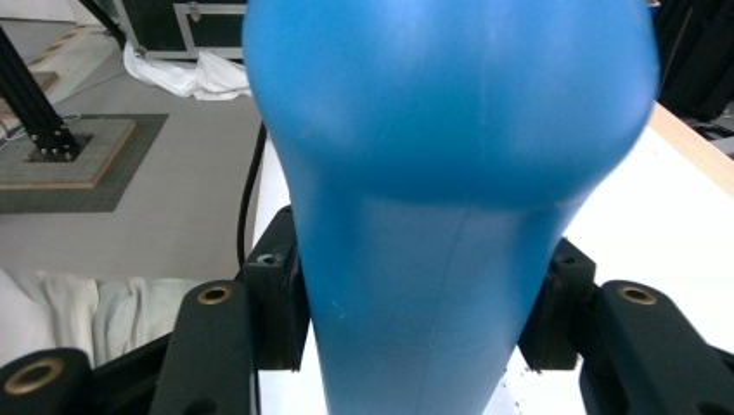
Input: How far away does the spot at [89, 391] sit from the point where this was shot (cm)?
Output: 5.8 cm
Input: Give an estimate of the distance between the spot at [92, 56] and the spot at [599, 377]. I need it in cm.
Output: 262.0 cm
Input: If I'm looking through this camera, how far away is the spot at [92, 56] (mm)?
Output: 2020 mm
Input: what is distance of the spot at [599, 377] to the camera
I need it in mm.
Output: 70 mm
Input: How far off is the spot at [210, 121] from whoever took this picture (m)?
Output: 1.611 m
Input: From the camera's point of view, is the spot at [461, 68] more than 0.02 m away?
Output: yes
